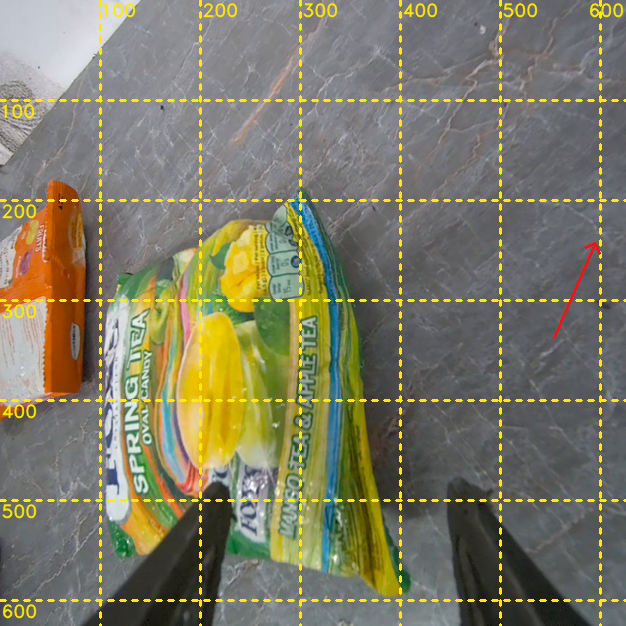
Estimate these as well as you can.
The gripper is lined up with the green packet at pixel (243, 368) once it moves 3 centimeters to the left and 1 centimeter up.
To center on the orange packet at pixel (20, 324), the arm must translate left.
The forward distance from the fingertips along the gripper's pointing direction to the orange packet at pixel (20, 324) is 14 centimeters.
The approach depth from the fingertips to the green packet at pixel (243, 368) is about 4 centimeters.
